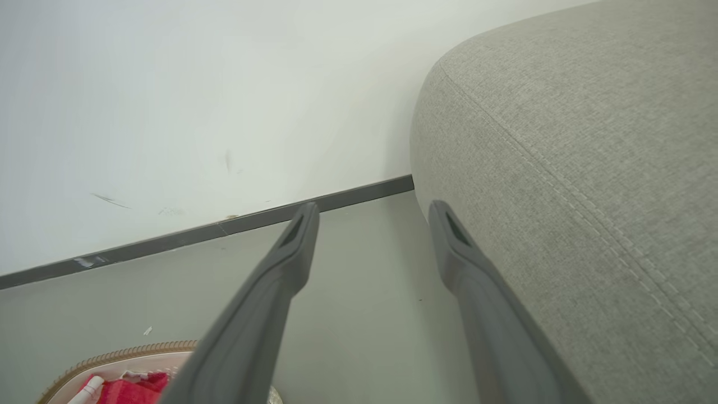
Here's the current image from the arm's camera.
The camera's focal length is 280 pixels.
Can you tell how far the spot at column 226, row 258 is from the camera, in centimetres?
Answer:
57.3 centimetres
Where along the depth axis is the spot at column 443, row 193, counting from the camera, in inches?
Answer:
11.1 inches
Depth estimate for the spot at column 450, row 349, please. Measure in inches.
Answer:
15.5 inches
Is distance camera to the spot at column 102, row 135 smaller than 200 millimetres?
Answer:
no
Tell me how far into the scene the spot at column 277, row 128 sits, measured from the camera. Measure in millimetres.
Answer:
452 millimetres
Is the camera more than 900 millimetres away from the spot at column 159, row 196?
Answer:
no
